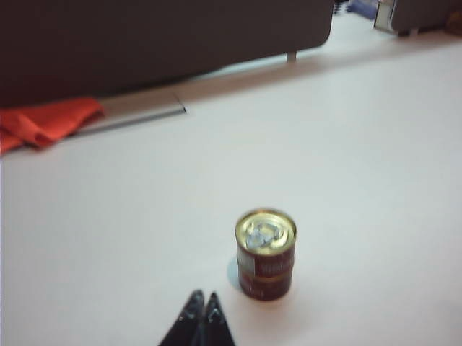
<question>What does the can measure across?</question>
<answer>50 millimeters</answer>
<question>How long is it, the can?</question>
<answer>83 millimeters</answer>
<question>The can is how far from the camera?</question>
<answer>288 millimeters</answer>
